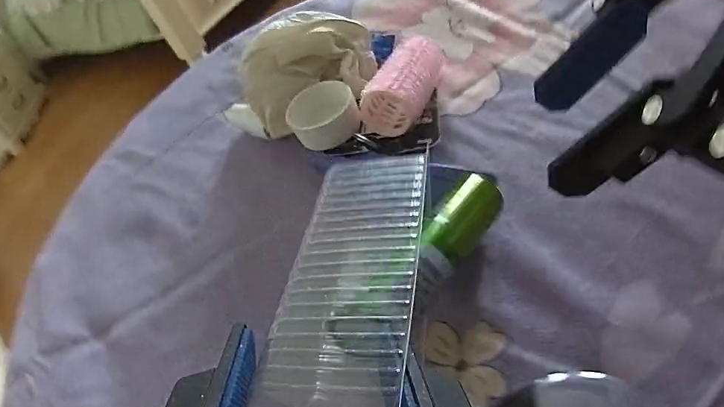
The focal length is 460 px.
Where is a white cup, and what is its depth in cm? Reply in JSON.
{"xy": [322, 117], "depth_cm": 21.2}
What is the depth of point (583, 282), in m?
0.147
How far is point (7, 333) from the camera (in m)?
1.190
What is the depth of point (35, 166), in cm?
182.9
